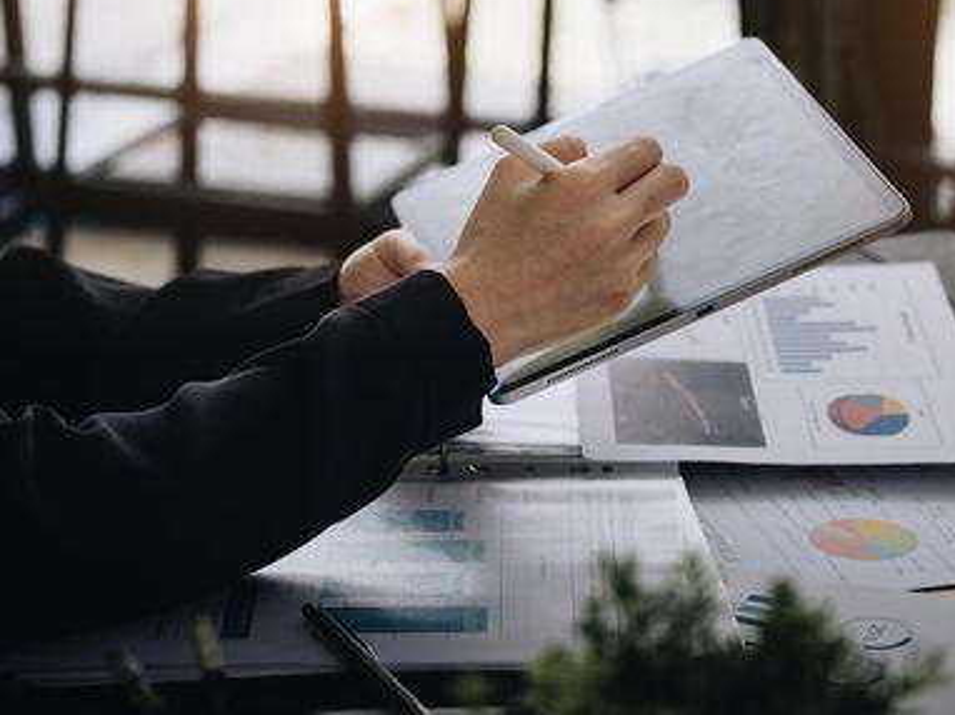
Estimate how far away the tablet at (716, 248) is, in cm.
108.7
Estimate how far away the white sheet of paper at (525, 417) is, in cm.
113.7
